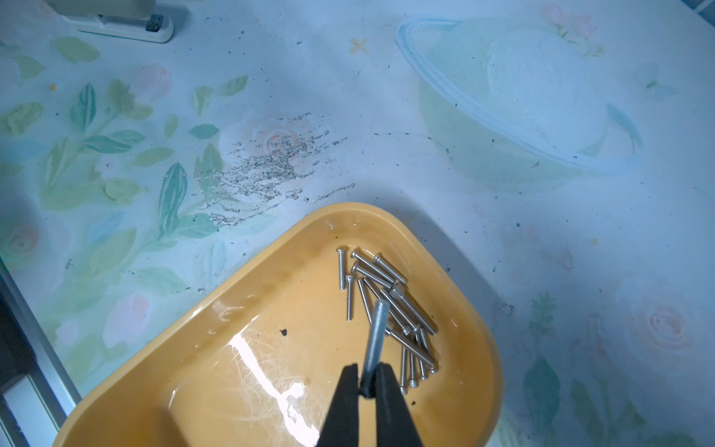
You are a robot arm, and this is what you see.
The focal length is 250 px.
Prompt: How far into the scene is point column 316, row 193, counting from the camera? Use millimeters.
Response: Roughly 240 millimeters.

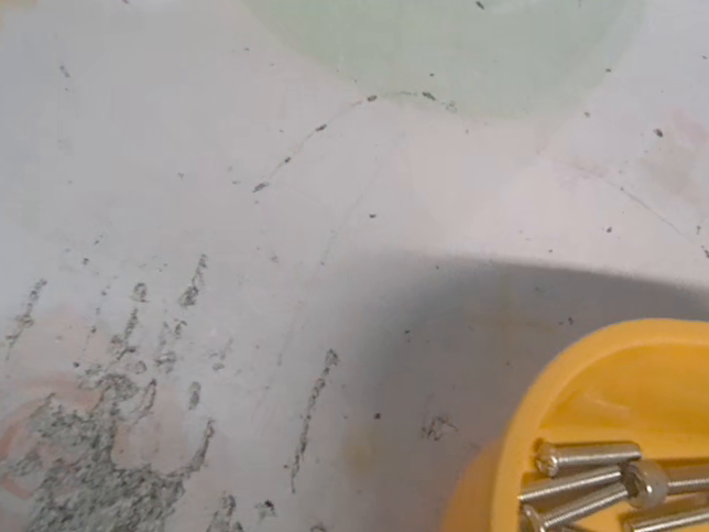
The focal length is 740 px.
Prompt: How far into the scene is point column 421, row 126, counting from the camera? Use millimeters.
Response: Roughly 255 millimeters.

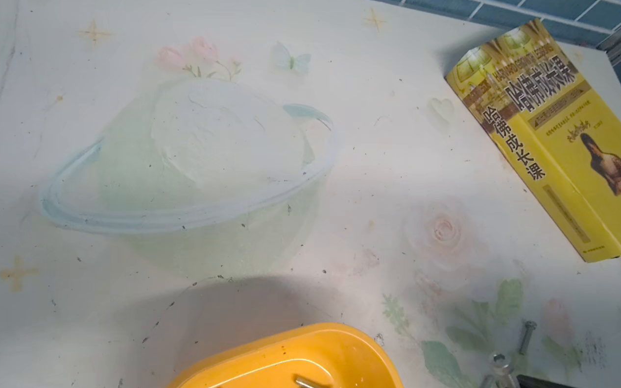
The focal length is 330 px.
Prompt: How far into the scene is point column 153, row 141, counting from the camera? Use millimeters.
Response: Roughly 285 millimeters.

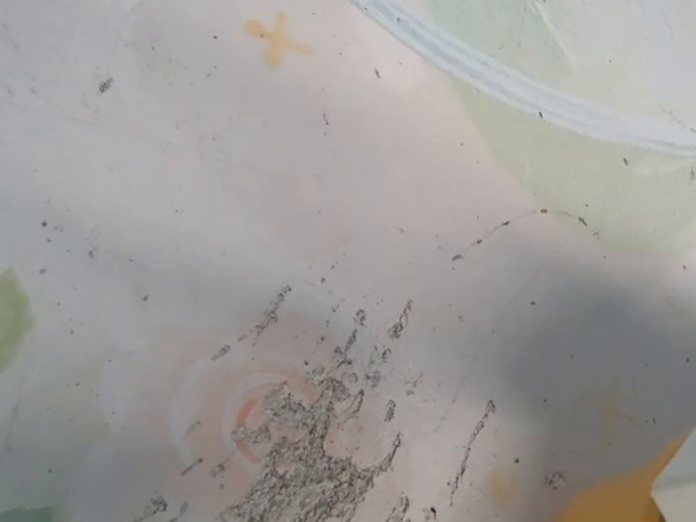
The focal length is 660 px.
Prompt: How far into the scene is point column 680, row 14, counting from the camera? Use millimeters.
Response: Roughly 368 millimeters.

